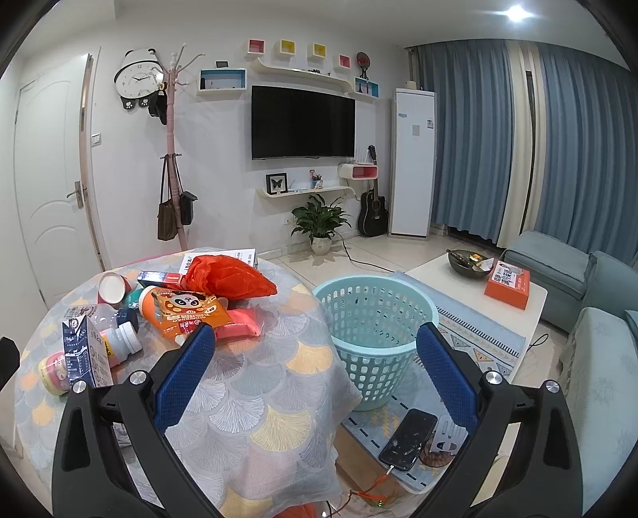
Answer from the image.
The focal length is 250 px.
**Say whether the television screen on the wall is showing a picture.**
No

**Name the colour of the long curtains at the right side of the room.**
Blue

**How much distance separates the camera from the white coffee table seen at (479, 295)?**
Approximately 0.923 m.

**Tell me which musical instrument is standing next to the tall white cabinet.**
A black guitar

**Tell me how far into the scene the light blue basket seen at (377, 335) sits, measured from the camera.**
Approximately 0.616 m.

**what depth is the phone seen at (409, 438) at**
Approximately 0.398 m.

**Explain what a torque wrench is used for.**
A torque wrench is used to tighten bolts or nuts to a specific torque.

